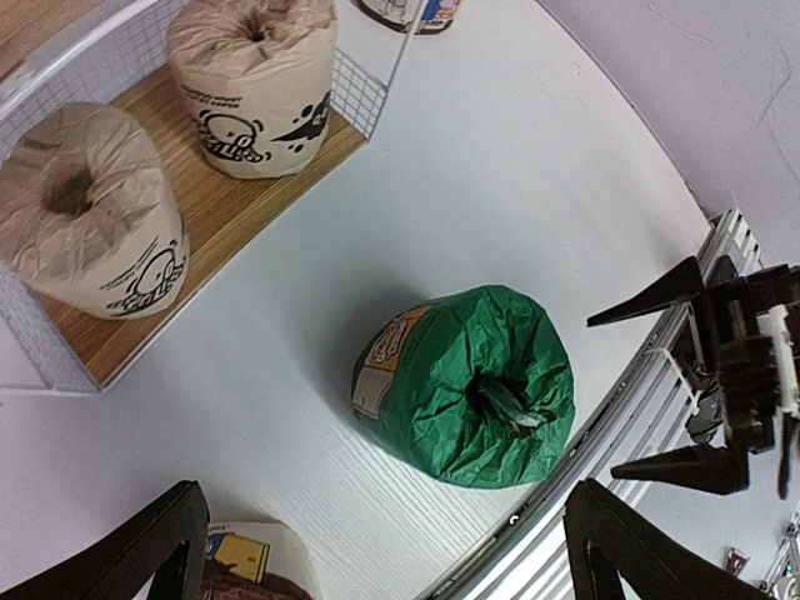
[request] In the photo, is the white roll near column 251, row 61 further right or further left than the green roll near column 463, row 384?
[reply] Left.
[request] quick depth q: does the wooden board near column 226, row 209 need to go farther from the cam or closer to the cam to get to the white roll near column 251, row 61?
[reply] Closer.
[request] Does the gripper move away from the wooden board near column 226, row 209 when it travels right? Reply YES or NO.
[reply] YES.
